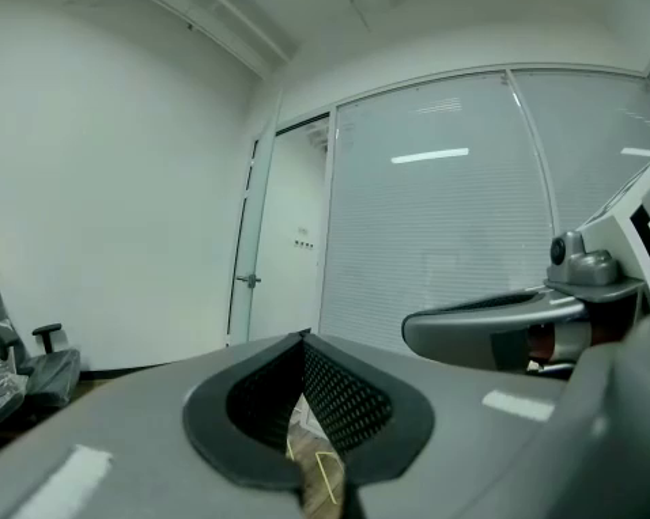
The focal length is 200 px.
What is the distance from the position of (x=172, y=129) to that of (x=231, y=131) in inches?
23.82

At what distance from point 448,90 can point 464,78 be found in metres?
0.145

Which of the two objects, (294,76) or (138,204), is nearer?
(138,204)

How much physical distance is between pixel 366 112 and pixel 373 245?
2.853 ft

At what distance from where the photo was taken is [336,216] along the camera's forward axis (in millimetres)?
1202

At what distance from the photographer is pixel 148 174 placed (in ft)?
3.528

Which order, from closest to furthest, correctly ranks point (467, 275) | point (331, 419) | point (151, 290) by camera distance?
point (331, 419), point (467, 275), point (151, 290)

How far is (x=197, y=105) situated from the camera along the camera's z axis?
128.3 centimetres

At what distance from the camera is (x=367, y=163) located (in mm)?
1122

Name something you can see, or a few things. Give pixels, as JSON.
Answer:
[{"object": "glass door", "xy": [288, 234]}]

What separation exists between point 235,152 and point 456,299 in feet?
6.790

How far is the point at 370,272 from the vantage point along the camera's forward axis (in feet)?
3.571

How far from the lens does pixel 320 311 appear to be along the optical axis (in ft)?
3.975

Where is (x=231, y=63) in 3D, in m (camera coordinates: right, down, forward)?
(-0.929, -2.065, 1.457)

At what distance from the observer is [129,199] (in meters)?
0.993

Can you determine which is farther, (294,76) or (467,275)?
(294,76)

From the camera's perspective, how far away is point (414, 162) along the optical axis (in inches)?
39.26

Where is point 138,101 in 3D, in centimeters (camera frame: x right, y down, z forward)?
(-133.8, -114.2, 86.7)
